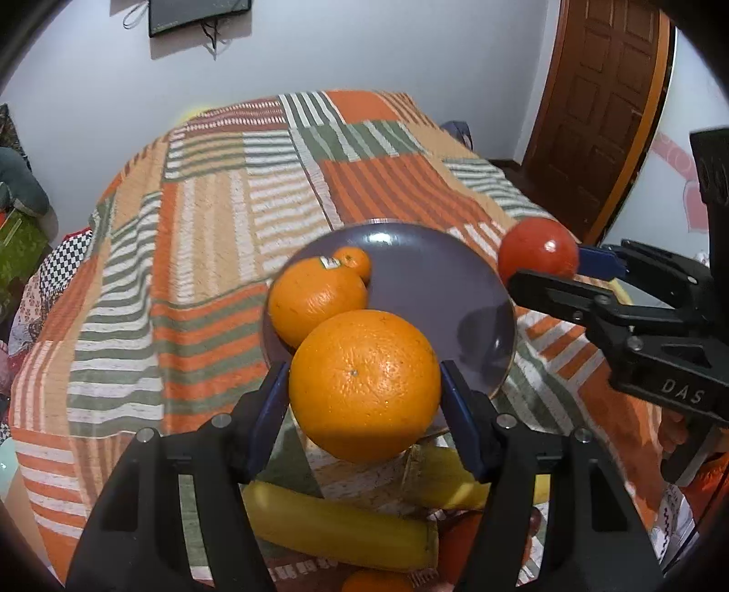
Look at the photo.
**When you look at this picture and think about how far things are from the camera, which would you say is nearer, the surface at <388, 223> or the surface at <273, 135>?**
Of the surface at <388, 223> and the surface at <273, 135>, the one in front from the camera's view is the surface at <388, 223>.

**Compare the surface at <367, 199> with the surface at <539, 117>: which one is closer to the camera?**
Looking at the surface at <367, 199> and the surface at <539, 117>, what sits nearer the lens is the surface at <367, 199>.

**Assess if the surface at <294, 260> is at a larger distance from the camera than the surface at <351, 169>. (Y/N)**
N

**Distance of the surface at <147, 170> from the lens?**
The distance between the lens and the surface at <147, 170> is 291 millimetres.

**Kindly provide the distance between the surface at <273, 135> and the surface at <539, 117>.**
From the surface at <273, 135> to the surface at <539, 117> it is 2063 millimetres.

